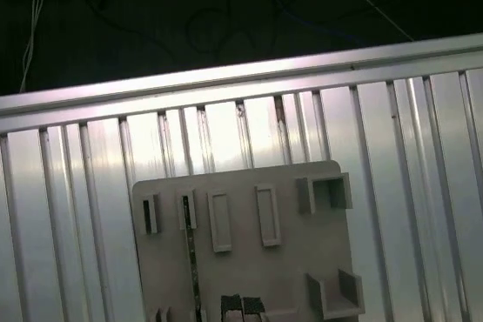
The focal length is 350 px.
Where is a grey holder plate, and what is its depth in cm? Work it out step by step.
Position in the image: (268, 225)
Opposite edges: (140, 273), (349, 250)
Apparent size = sqrt((349 - 140)^2 + (273 - 250)^2) = 210 px
True size: about 20.5 cm
Distance = focal length * true size / apparent size = 350 * 20.5 / 210 = 34.2 cm
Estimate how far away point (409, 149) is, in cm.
35.4
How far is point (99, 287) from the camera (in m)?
0.337
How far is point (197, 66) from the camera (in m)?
1.167
